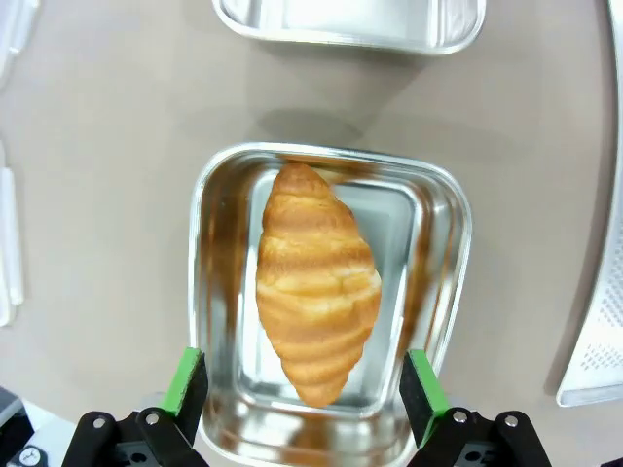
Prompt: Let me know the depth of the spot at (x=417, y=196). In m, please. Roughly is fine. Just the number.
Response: 0.19

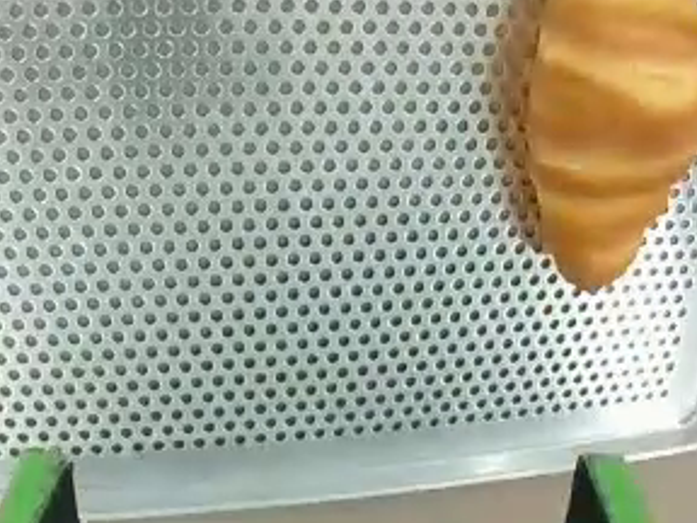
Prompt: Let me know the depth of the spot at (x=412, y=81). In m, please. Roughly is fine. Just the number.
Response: 0.30

